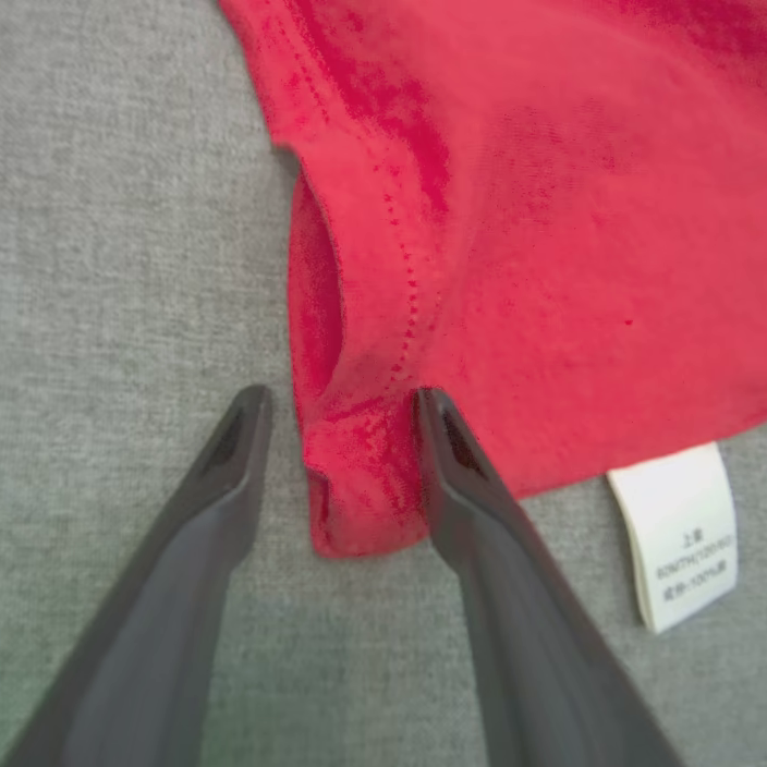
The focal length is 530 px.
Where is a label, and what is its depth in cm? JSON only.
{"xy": [682, 533], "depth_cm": 11.0}
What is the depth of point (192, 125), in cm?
10.4
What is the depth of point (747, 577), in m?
0.117
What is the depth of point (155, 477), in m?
0.089
